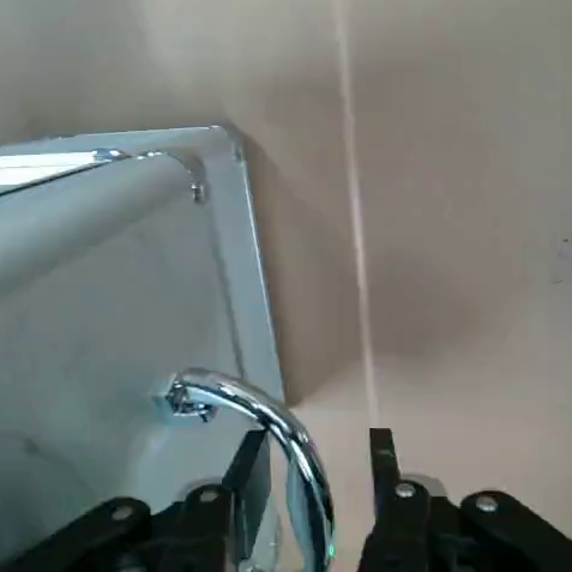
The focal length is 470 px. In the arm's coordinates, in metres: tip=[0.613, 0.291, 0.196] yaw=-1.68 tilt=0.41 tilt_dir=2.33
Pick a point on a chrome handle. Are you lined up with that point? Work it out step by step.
Chrome handle: at (284, 432)
Going straight down, the gripper lands at: (410, 256)
Error right in the picture ≈ -0.013 m
Error up in the picture ≈ 0.007 m (measured parallel to the ground, though from here the point appears below the landing spot)
Picture right, in the arm's axes = (cos(yaw), sin(yaw)) = (cos(-1.68), sin(-1.68)) = (-0.109, -0.994)
Picture up, in the arm's axes = (-sin(yaw), cos(yaw)) = (0.994, -0.109)
Move = error right × picture right + error up × picture up = -0.013 × (-0.109, -0.994) + 0.007 × (0.994, -0.109) = (0.008, 0.012) m
New position = tip + move = (0.613, 0.291) + (0.008, 0.012) = (0.621, 0.303) m
Distance to move = √(0.008² + 0.012²) = 0.014 m
Lined up (within 0.02 m)? 0.014 < 0.02, so yes
